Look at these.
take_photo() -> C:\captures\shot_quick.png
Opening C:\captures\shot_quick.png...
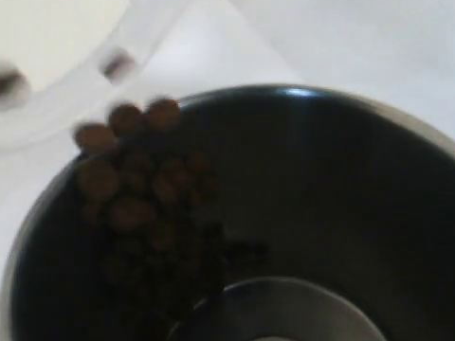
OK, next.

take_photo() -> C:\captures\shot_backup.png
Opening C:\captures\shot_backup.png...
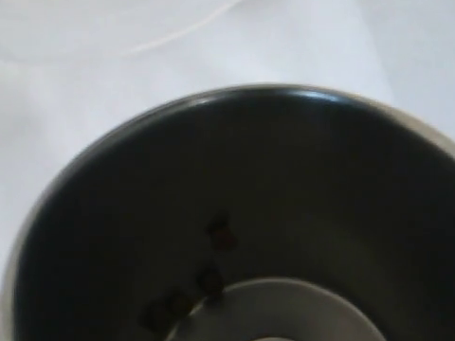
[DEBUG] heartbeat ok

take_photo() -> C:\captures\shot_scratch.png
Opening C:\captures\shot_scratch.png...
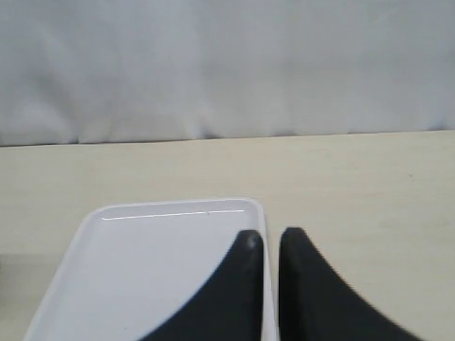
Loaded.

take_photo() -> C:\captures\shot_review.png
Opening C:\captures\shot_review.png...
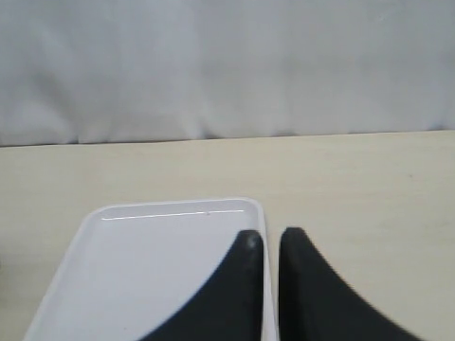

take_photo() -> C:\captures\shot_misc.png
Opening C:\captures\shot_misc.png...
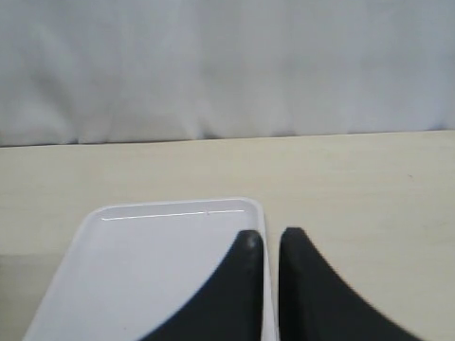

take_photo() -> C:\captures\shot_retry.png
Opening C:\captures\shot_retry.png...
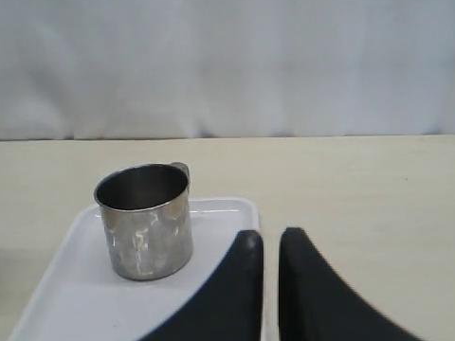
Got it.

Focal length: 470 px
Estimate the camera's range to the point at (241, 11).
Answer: 61.3 cm
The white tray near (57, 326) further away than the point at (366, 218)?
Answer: no
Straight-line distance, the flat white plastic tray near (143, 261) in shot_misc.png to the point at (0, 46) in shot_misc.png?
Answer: 39.2 cm
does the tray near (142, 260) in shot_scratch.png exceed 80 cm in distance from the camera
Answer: no
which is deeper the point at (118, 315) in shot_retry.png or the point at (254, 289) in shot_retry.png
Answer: the point at (118, 315) in shot_retry.png
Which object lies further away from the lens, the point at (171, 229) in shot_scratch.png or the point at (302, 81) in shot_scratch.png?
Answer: the point at (302, 81) in shot_scratch.png
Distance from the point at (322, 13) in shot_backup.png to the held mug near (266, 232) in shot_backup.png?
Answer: 30.3 cm
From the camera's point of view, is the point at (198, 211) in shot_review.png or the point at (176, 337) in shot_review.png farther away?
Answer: the point at (198, 211) in shot_review.png
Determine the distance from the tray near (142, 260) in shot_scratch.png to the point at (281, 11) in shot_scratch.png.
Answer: 36.6 cm
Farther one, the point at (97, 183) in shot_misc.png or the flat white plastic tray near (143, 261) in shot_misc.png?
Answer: the point at (97, 183) in shot_misc.png
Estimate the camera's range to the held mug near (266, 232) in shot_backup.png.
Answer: 12.1 cm
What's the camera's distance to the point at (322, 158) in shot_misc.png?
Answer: 64.5 cm
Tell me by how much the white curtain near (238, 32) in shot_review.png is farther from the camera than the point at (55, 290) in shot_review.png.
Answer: 20.0 cm
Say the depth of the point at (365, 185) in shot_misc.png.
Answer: 57.1 cm
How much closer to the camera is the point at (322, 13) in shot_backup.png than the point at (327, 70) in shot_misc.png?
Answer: 27.5 cm
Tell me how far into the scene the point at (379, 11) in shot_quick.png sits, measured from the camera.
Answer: 37.1 cm
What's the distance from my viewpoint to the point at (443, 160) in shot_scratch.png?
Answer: 61.6 cm
